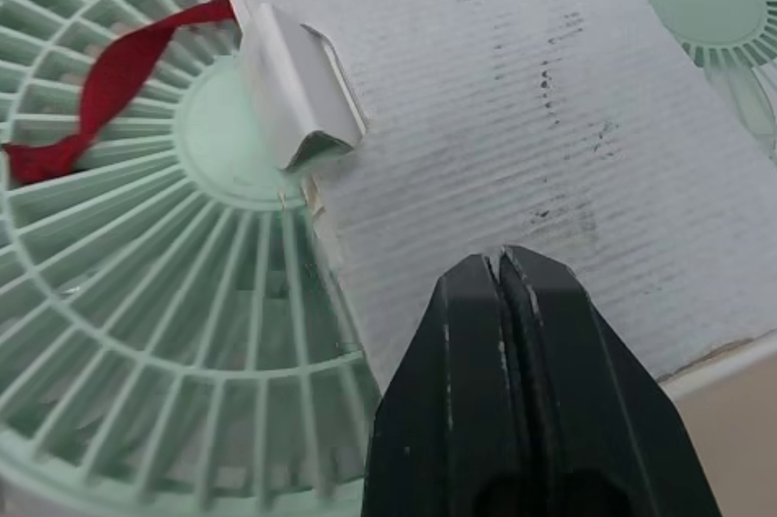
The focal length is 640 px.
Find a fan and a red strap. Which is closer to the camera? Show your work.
Fan: at (139, 349), depth ≈ 10.4 cm
Red strap: at (118, 74), depth ≈ 12.5 cm
Compare the depths: 10.4 < 12.5
Answer: fan
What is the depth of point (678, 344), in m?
0.101
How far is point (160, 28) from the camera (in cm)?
13.4
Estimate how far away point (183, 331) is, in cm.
10.6
